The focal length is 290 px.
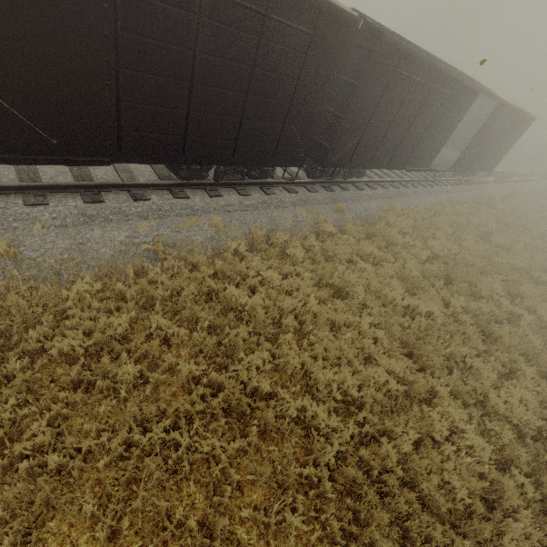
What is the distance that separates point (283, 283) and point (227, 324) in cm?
196

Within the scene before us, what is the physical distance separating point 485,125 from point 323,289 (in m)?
14.5

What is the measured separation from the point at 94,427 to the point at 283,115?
752cm

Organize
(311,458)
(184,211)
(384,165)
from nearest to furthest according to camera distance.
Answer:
(311,458) → (184,211) → (384,165)

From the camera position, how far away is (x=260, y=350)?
548 centimetres

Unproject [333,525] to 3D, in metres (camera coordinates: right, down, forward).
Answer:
(0.79, 3.35, 3.85)

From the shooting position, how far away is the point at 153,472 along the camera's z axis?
3.70m

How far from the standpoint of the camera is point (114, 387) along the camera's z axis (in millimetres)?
4364

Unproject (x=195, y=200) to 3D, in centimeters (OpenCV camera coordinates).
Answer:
(-213, -200, 794)

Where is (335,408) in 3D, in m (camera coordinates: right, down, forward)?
(1.13, 2.47, 5.31)

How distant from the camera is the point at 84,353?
4.59 metres

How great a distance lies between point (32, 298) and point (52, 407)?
1855 millimetres

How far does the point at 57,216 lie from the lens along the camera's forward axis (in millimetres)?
5913

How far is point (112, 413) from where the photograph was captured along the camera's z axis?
4.24 meters

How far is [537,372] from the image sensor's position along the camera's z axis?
7.89 metres

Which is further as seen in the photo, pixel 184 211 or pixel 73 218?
pixel 184 211

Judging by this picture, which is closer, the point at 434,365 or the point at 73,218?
the point at 73,218

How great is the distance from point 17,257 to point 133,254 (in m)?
1.86

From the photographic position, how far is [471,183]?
2120cm

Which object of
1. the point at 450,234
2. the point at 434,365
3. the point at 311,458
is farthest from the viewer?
the point at 450,234

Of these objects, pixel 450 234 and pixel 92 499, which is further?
pixel 450 234

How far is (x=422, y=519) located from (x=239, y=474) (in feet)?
8.88

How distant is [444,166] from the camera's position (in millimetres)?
16163
